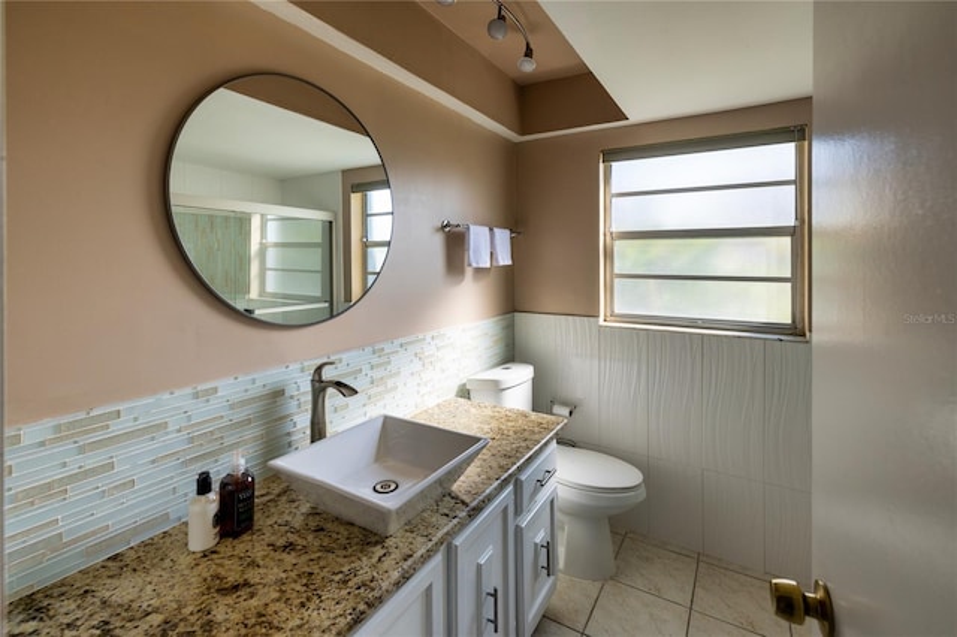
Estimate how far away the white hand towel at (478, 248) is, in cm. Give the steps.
Edge pixels: (479, 225), (478, 268)
Actual size ≈ 21.8 cm
Apparent size = √((479 - 478)² + (268 - 225)²) = 43 px
Focal length ≈ 440 px
Distance from the camera = focal length × actual size / apparent size = 440 × 21.8 / 43 = 223.1 cm
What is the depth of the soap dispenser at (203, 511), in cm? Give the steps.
Edge pixels: (203, 470), (203, 551)
Actual size ≈ 18.8 cm
Apparent size = 551 - 470 = 81 px
Distance from the camera = focal length × actual size / apparent size = 440 × 18.8 / 81 = 102.1 cm
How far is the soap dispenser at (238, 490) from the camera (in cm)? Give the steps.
Edge pixels: (237, 453), (235, 537)
Actual size ≈ 20.5 cm
Apparent size = √((237 - 235)² + (537 - 453)²) = 84 px
Distance from the camera = focal length × actual size / apparent size = 440 × 20.5 / 84 = 107.4 cm
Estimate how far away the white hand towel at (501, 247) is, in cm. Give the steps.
Edge pixels: (500, 227), (502, 266)
Actual size ≈ 21.1 cm
Apparent size = √((502 - 500)² + (266 - 227)²) = 39 px
Distance from the camera = focal length × actual size / apparent size = 440 × 21.1 / 39 = 238.1 cm
